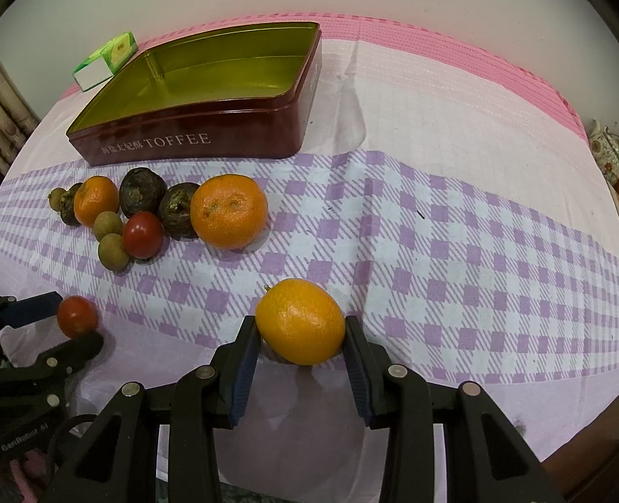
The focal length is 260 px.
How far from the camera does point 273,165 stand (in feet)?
0.57

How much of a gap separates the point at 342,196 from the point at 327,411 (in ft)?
0.41

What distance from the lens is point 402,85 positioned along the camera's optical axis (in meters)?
0.22

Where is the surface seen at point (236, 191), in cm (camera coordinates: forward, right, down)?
(12.6, -3.7, -3.1)

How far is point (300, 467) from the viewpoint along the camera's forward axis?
0.10 m

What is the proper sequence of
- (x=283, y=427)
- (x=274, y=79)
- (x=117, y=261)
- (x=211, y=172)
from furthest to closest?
(x=274, y=79) → (x=211, y=172) → (x=117, y=261) → (x=283, y=427)

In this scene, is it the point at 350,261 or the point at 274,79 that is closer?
the point at 350,261

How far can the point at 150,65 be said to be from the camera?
0.758 feet

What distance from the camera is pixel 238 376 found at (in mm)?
74

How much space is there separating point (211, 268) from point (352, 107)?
176mm

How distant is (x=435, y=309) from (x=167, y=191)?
18.0cm

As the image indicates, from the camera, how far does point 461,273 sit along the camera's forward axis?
0.14 m

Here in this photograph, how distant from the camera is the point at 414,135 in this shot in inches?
7.38

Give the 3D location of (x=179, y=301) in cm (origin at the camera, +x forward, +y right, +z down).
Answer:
(13.6, -7.6, 2.9)

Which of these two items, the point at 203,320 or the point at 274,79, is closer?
the point at 203,320

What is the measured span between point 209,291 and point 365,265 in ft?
0.29

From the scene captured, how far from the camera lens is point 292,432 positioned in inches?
4.25

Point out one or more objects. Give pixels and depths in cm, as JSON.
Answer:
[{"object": "purple-checked cloth", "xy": [447, 245], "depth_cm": 15.0}, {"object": "small yellow-orange citrus", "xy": [301, 320], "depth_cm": 9.8}]
